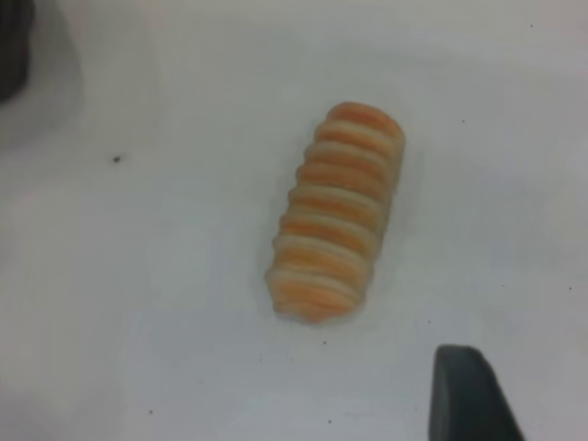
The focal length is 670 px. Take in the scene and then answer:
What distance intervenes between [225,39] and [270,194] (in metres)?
0.131

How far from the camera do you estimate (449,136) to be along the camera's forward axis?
462 millimetres

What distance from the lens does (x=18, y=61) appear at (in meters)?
0.455

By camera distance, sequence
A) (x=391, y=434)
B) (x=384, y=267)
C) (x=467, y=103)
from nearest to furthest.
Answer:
(x=391, y=434), (x=384, y=267), (x=467, y=103)

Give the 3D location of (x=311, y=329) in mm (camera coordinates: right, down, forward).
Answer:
(11, 67, 411)

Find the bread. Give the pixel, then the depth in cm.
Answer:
[337,211], 39.8 cm

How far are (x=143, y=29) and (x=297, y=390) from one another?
0.287 meters

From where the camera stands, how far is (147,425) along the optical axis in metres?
0.391

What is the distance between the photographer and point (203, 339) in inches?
16.14

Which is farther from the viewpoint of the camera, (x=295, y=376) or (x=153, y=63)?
(x=153, y=63)

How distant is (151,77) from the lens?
48.3 cm

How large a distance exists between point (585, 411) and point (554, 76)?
0.230 metres

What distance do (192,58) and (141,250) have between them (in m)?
0.150

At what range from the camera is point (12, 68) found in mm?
456

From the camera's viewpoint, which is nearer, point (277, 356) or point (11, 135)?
point (277, 356)

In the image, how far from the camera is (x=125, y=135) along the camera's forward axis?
1.526ft

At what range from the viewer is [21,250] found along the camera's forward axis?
43.4 cm

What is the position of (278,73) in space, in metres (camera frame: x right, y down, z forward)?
(-0.011, -0.106, 0.484)
